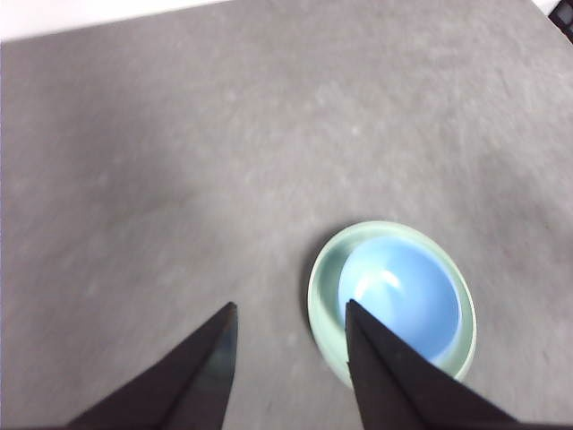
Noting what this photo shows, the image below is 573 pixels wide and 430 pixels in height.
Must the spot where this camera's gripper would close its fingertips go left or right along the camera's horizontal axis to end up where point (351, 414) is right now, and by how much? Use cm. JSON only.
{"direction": "right", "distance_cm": 5.9}

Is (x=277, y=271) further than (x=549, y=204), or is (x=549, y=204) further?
(x=549, y=204)

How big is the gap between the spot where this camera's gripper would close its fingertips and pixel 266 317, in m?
0.326

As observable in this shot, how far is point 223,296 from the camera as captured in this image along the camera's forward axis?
436mm

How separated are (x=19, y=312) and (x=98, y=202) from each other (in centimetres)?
13.1

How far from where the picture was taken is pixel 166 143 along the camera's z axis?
495 millimetres

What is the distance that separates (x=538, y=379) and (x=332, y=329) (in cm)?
26.5

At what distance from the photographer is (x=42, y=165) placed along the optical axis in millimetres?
447

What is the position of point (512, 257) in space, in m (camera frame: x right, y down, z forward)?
(0.296, 0.057, 0.552)

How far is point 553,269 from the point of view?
1.841 feet

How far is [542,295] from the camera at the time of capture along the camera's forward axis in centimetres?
53.9

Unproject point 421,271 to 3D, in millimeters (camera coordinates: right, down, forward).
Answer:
(145, 64, 462)

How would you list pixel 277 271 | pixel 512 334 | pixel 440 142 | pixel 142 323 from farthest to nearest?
pixel 440 142
pixel 512 334
pixel 277 271
pixel 142 323

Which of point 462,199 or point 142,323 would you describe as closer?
point 142,323

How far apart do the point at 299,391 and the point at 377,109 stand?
1.322 ft

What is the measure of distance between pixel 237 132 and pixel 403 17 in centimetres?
39.5

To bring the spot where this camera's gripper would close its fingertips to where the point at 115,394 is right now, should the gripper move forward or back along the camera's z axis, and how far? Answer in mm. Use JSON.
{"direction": "back", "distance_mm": 47}

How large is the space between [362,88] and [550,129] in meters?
0.335

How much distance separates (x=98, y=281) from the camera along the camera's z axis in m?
0.412

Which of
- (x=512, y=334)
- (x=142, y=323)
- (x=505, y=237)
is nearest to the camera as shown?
(x=142, y=323)

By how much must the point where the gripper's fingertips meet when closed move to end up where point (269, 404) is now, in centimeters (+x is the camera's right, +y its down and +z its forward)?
(-2.4, 15.7, 27.9)

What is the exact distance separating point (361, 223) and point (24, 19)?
46.1 cm

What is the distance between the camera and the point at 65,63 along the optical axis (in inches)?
19.92

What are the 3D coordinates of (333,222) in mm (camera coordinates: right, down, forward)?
(50, 9, 507)

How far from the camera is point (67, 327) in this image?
38.8cm

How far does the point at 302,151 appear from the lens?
539 millimetres

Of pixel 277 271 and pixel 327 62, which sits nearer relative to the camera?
pixel 277 271
